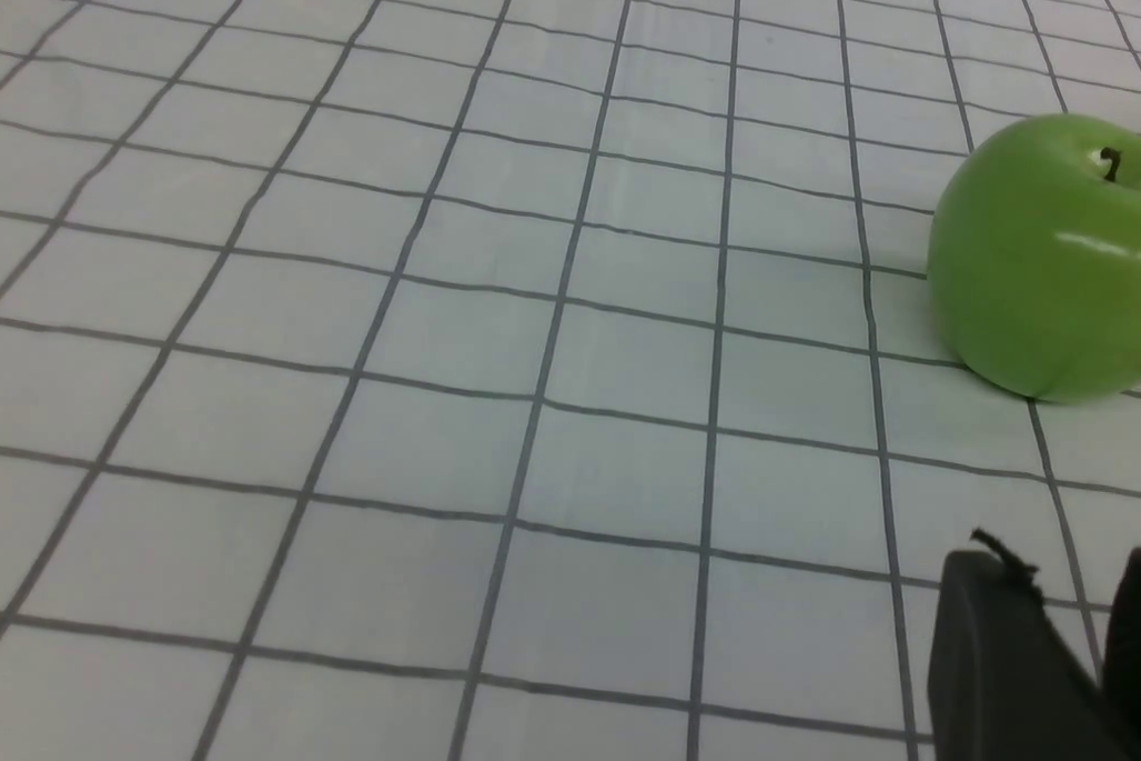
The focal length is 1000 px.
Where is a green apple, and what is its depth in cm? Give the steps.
Pixel: (1076, 262)
Edges: (1021, 393), (1126, 130)
Size in pixels = √((1126 - 1021)² + (393 - 130)²) = 283 px
True size ≈ 7.9 cm
Distance = focal length × true size / size in pixels = 1000 × 7.9 / 283 = 27.9 cm
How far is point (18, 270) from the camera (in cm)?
27.6
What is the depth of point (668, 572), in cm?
23.9
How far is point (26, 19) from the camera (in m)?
0.364
